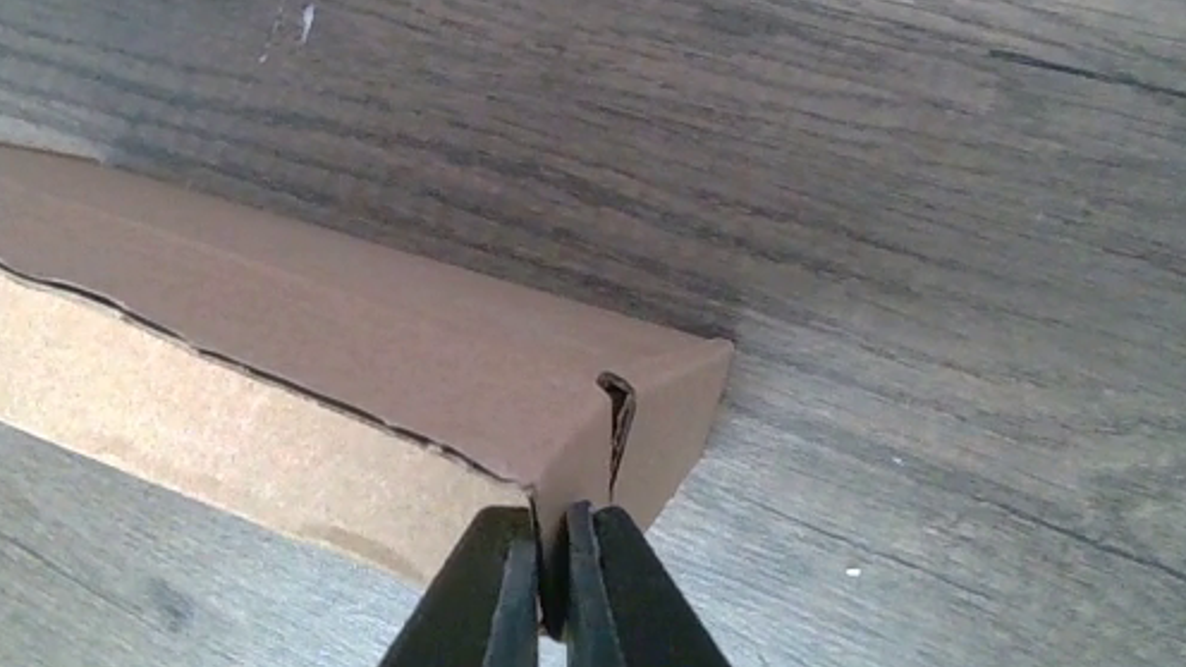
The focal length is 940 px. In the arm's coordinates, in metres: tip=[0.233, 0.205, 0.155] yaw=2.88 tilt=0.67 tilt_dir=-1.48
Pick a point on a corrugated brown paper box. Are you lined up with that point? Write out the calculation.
Corrugated brown paper box: at (352, 393)
Going straight down, the gripper lands at: (551, 561)
Gap right in the image ≈ -0.027 m
Gap up in the image ≈ 0.017 m
Image right, in the arm's axes = (cos(yaw), sin(yaw)) = (cos(2.88), sin(2.88)) = (-0.966, 0.259)
Image up, in the arm's axes = (-sin(yaw), cos(yaw)) = (-0.259, -0.966)
Move = gap right × image right + gap up × image up = -0.027 × (-0.966, 0.259) + 0.017 × (-0.259, -0.966) = (0.022, -0.023) m
Target = tip + move = (0.233, 0.205) + (0.022, -0.023) = (0.255, 0.182) m
Length of the move = √(0.022² + (-0.023)²) = 0.032 m
Lined up (within 0.02 m)? 0.032 ≥ 0.02, so no
